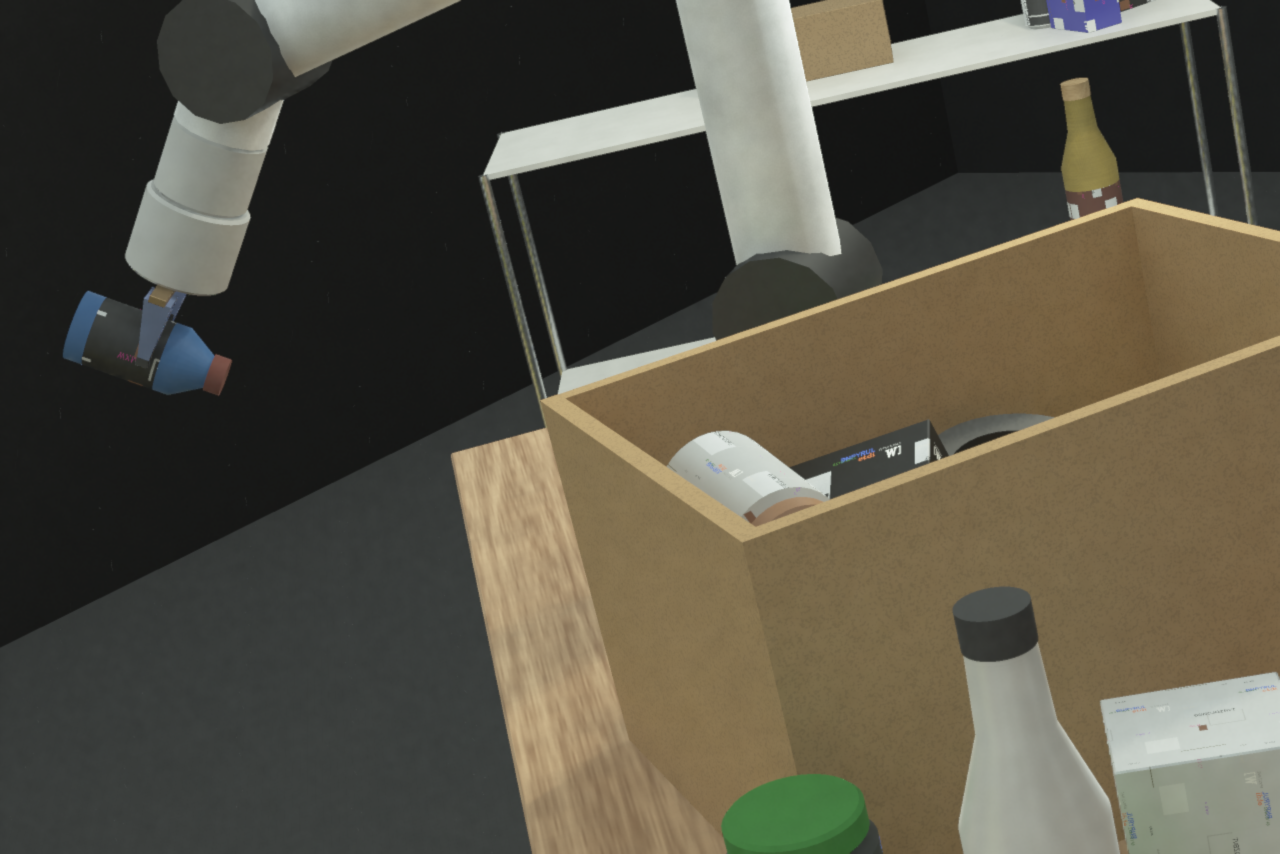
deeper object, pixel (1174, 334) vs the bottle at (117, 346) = bottle at (117, 346)
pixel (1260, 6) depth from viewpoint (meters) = 4.83
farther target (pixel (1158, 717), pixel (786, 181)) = pixel (786, 181)
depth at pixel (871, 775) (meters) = 1.04
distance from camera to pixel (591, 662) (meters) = 1.45
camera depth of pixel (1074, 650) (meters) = 1.06
